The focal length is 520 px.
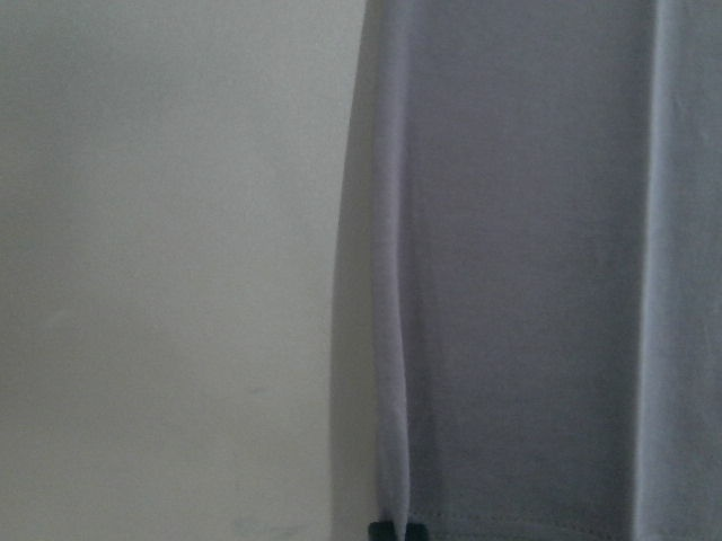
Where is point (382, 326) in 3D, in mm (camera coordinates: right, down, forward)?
(7, 18, 176)

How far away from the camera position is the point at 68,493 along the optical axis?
15.7cm

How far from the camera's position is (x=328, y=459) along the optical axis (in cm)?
16.9

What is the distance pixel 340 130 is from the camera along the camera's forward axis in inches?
7.04

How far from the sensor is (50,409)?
0.158 meters

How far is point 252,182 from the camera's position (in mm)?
173

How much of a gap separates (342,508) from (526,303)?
94mm

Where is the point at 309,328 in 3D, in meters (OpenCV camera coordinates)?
(-0.017, 0.018, 0.172)

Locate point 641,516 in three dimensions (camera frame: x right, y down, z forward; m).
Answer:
(0.098, 0.085, 0.183)

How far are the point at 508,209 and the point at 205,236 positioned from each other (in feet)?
0.347

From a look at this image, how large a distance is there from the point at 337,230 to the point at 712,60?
0.162 m

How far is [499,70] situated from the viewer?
7.58 inches

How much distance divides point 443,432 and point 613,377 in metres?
0.066

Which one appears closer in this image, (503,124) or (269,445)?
(269,445)

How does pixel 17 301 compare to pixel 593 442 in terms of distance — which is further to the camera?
pixel 593 442

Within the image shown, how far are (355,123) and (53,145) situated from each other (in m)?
0.097

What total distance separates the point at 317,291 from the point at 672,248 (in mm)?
134

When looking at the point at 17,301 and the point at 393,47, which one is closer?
the point at 17,301

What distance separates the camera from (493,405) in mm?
181

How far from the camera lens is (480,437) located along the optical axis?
0.178 meters

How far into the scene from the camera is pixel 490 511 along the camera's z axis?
0.175 metres
